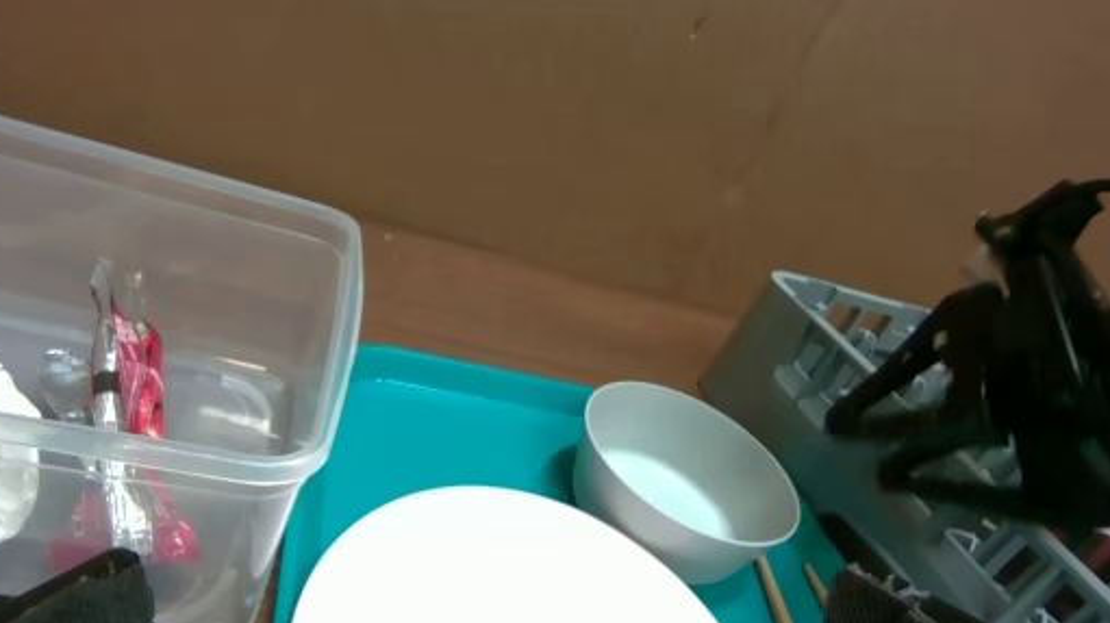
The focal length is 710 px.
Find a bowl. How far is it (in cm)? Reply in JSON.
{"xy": [678, 478], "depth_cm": 41.2}
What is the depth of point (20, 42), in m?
0.51
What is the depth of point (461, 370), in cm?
42.4
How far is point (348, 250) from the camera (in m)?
0.31
